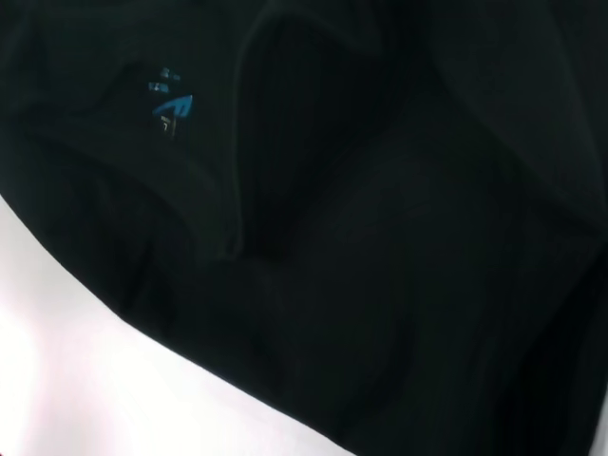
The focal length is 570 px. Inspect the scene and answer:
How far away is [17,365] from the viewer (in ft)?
1.390

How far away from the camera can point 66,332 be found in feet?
1.246

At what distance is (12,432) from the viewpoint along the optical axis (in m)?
0.419
